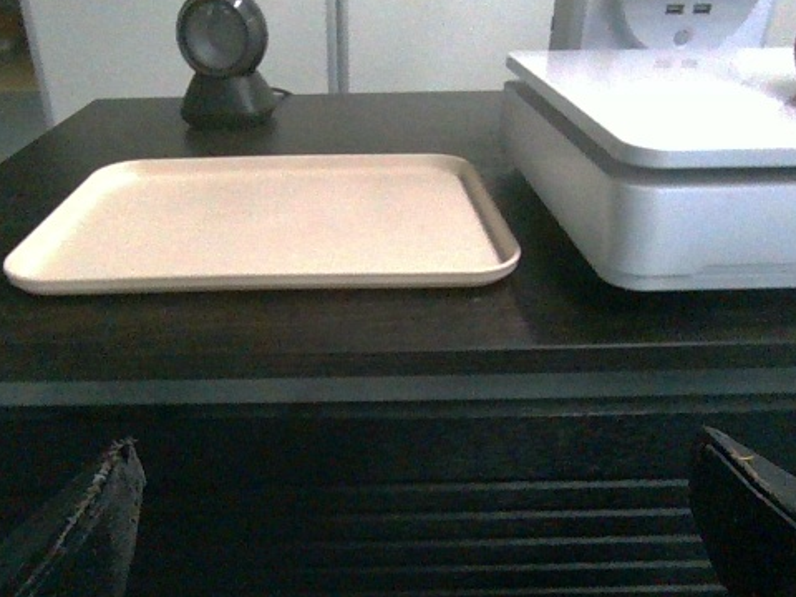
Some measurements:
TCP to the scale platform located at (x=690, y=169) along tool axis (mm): 232
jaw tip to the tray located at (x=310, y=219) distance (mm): 383
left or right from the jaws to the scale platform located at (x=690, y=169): right
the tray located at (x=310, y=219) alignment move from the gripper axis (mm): left: 35, then down: 106
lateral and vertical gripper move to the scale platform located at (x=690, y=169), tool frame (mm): right: 153, then down: 28
